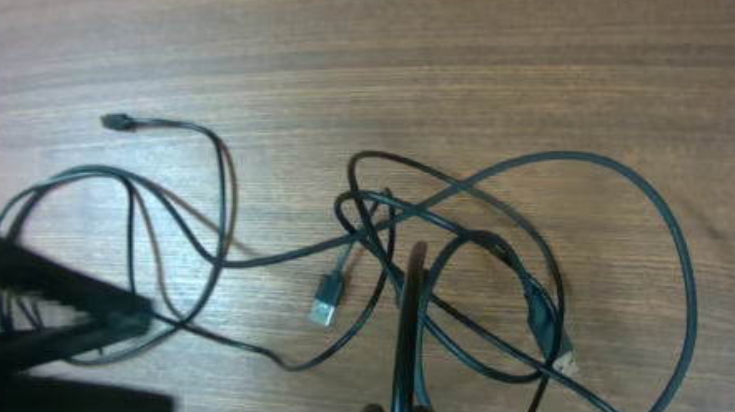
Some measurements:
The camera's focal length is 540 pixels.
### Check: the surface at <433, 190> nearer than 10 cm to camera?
no

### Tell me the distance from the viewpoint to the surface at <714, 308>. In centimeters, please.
27.5 cm

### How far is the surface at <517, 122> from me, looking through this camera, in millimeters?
321 mm

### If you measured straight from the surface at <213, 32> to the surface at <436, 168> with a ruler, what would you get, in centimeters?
18.7 cm

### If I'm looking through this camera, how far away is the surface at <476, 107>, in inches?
13.0 in

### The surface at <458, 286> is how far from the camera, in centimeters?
31.1 cm

